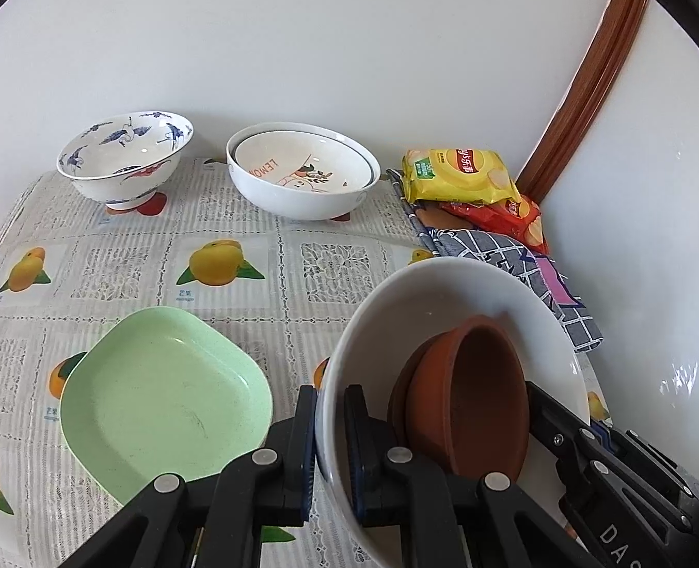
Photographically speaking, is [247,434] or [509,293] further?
[247,434]

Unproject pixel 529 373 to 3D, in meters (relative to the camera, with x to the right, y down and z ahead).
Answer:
(0.089, 0.041, 0.133)

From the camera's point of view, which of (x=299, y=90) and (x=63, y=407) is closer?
(x=63, y=407)

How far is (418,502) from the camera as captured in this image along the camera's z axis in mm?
57

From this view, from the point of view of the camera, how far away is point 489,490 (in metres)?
0.060

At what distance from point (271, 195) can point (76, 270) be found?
23.2 centimetres

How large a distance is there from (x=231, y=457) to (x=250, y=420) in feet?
0.104

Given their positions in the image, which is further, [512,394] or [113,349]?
[113,349]

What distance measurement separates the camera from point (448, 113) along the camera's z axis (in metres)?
0.496

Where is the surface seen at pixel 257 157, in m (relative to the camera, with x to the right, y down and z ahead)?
(-0.125, -0.179, 0.406)

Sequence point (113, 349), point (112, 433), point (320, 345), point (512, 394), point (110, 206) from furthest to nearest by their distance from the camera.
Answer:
point (110, 206)
point (320, 345)
point (113, 349)
point (112, 433)
point (512, 394)

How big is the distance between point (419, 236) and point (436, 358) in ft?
1.196

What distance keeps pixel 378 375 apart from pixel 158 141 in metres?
0.439

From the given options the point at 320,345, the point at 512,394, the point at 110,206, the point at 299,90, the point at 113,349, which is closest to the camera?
the point at 512,394

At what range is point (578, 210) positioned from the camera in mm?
539

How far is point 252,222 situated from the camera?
0.363 metres

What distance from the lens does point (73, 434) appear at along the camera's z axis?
0.134 meters

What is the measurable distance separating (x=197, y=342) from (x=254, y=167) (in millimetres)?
272

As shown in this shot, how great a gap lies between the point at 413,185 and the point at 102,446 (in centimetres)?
47.6

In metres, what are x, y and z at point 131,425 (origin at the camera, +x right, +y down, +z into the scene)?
(-0.159, 0.100, 0.175)

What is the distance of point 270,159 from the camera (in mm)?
425

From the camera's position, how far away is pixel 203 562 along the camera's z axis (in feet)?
0.119

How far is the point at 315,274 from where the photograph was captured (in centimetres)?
33.9
